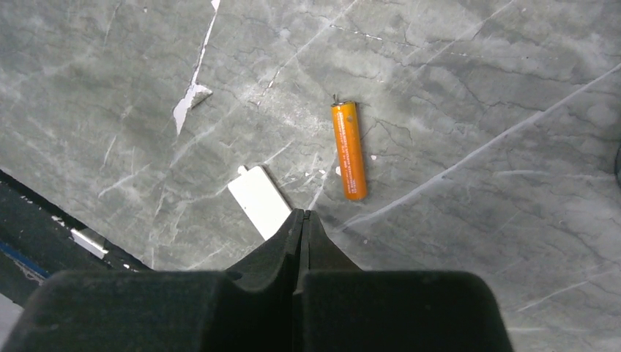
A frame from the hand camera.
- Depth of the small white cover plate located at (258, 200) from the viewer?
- 16.2cm
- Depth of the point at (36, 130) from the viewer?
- 19.5cm
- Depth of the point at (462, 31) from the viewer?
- 11.5cm
